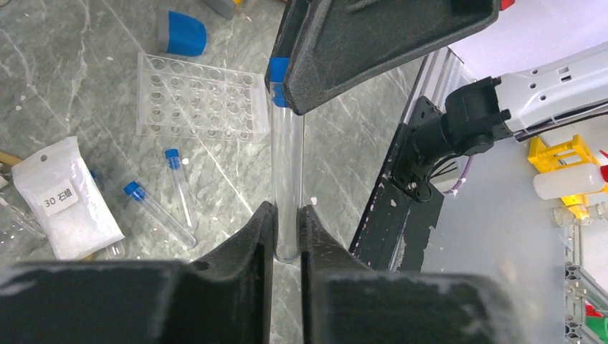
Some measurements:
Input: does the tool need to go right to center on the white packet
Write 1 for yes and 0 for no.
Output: 0
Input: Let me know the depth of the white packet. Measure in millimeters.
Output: 247 millimetres or so.
